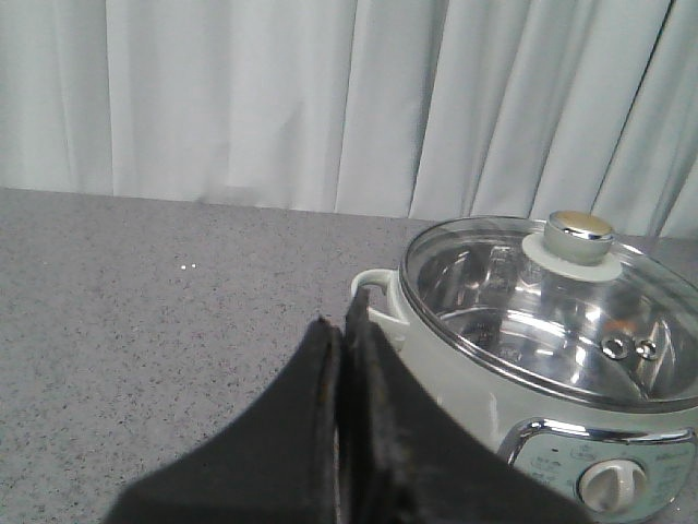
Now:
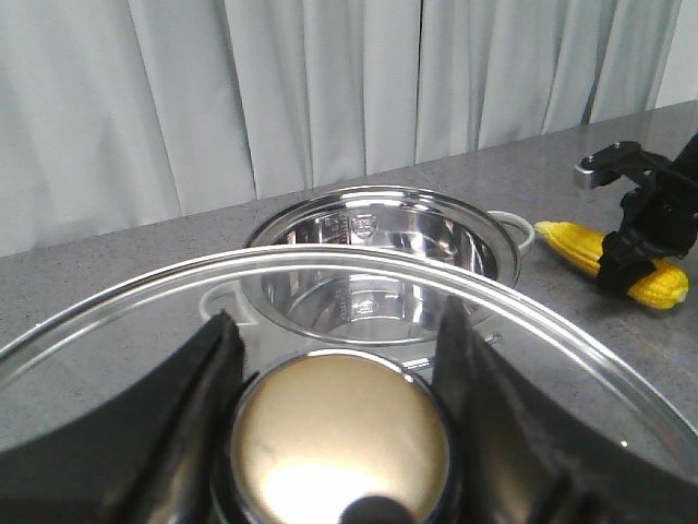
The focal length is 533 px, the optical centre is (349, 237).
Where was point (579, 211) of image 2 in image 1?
out of view
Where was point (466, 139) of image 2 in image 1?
[649, 221]
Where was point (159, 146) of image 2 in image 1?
[337, 140]
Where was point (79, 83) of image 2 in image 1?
[288, 62]
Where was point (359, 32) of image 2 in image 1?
[568, 79]
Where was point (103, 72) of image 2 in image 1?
[312, 57]
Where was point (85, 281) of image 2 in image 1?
[234, 243]
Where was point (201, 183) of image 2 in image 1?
[361, 187]
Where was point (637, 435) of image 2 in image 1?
out of view
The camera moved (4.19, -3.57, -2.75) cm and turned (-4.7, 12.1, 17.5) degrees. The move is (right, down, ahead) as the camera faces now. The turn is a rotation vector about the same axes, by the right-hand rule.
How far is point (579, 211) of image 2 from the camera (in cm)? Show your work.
Match in image 1: out of view, so can't triangulate
Depth ≈ 76.2 cm
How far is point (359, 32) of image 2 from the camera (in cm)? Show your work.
Match in image 1: (568, 79)
Lens distortion: small
Corrected for the turn = (568, 79) rotated by (4.7, -12.1, -17.5) degrees = (390, -1)
Shift in y = -1 - 32 = -33 px
Pixels from centre = -1 - 237 = -238 px
Depth = (focal length × move down - pixels from centre × move ahead) / shift = (533 × (-3.57) - (-238) × (-2.75)) / (-33) = (-1902.81 - 654.5) / (-33) = -2557.31 / (-33) = 77.5 cm
